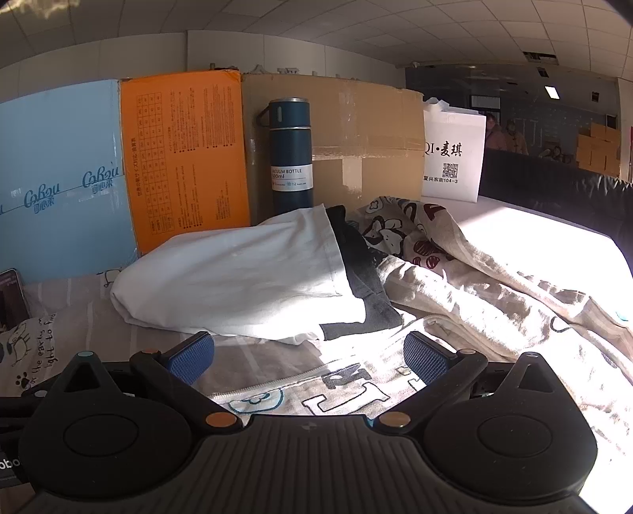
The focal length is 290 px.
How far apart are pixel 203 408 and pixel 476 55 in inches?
223.31

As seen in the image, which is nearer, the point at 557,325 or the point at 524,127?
the point at 557,325

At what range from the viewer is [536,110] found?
3831mm

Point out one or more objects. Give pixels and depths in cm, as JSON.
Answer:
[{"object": "white folded garment", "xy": [237, 277], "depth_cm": 27.4}]

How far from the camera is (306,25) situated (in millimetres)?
3178

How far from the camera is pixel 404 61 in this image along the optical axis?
453.0 centimetres

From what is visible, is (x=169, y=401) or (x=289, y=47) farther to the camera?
(x=289, y=47)

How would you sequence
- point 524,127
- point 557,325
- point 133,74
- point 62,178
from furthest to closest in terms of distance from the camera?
point 524,127, point 133,74, point 62,178, point 557,325

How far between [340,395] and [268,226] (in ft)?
0.830

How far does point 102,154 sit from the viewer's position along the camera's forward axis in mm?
299

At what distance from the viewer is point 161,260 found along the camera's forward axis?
27.2cm

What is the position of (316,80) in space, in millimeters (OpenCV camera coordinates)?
(18, -331, 463)

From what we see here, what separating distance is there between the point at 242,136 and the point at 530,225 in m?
0.663

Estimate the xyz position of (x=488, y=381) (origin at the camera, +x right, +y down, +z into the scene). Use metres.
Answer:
(0.057, 0.037, 0.074)

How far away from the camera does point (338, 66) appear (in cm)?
427.5

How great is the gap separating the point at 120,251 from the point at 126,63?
393.8 cm

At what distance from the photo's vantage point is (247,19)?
2.833 meters

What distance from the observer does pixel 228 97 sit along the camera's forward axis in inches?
16.04
